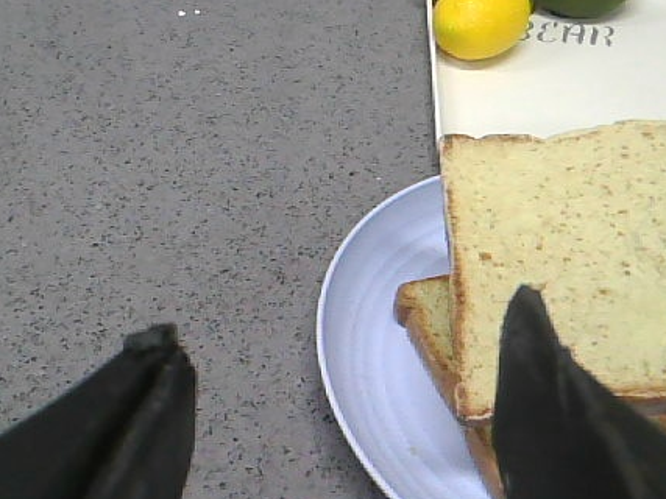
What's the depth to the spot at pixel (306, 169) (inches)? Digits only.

17.5

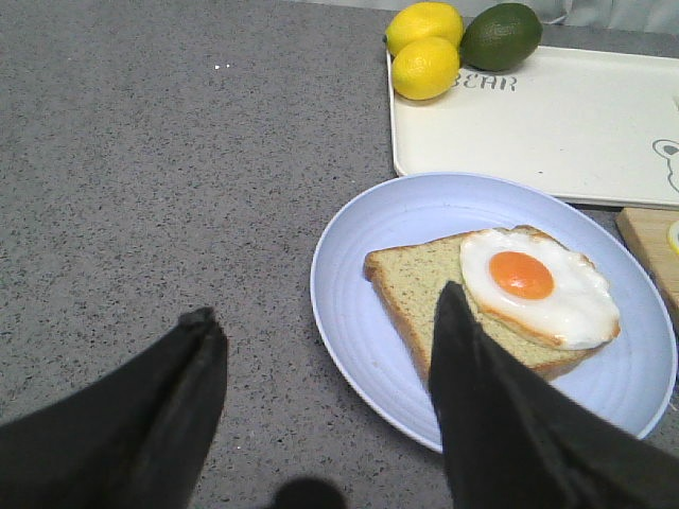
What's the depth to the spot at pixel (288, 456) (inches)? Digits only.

10.9

